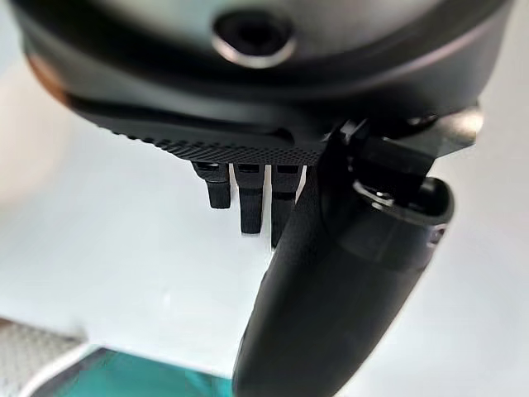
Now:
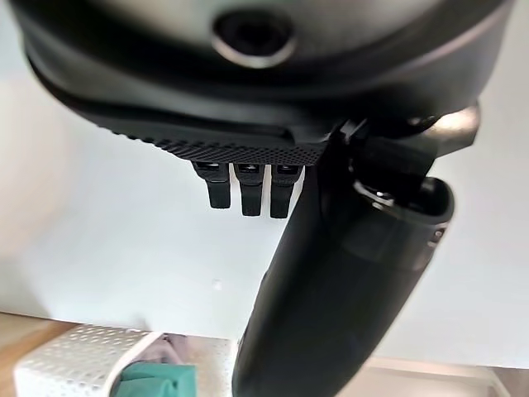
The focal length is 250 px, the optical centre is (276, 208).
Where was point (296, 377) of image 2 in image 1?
on the gripper
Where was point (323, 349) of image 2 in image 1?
on the gripper
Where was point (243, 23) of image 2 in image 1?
on the gripper
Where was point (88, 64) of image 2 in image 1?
on the gripper
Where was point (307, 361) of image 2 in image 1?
on the gripper
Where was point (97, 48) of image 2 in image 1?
on the gripper
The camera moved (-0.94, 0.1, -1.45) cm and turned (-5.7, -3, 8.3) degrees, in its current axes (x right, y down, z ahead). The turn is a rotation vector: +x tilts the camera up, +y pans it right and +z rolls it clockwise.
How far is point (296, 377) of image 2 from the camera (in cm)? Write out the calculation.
Same point in image 1: it moves with the camera, so can't triangulate
Estimated depth ≈ 8.3 cm
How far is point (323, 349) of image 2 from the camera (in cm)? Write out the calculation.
Same point in image 1: it moves with the camera, so can't triangulate
Estimated depth ≈ 7.7 cm
